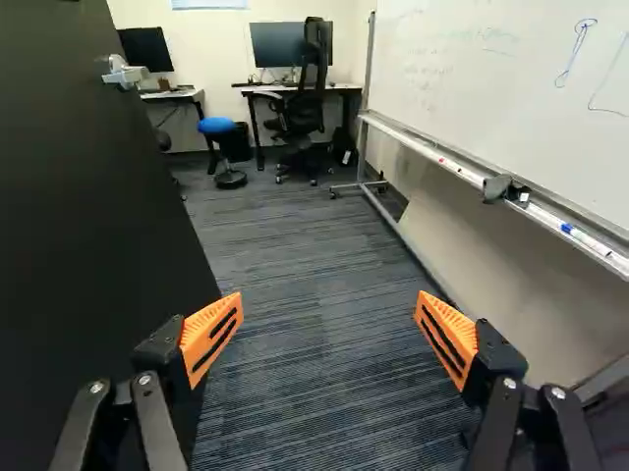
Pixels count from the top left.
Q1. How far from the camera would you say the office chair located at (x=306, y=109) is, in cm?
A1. Maybe 209.0cm.

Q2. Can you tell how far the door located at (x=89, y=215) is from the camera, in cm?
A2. Estimated at 42.2cm.

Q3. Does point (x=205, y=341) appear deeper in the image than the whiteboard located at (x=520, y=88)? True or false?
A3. false

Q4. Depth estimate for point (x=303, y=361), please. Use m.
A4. Approximately 1.004m.

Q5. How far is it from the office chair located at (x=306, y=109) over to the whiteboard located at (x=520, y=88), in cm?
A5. Approximately 177.4cm.

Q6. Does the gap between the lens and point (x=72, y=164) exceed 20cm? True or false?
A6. true

